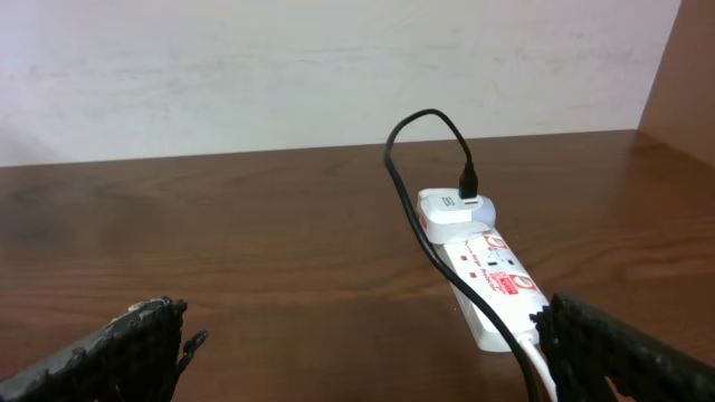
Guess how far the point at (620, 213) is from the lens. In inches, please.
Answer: It's roughly 16.6 inches from the lens.
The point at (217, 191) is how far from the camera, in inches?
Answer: Roughly 19.7 inches from the viewpoint.
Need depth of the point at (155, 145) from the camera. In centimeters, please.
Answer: Estimated at 58.8 centimeters.
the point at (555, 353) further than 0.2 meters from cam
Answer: no
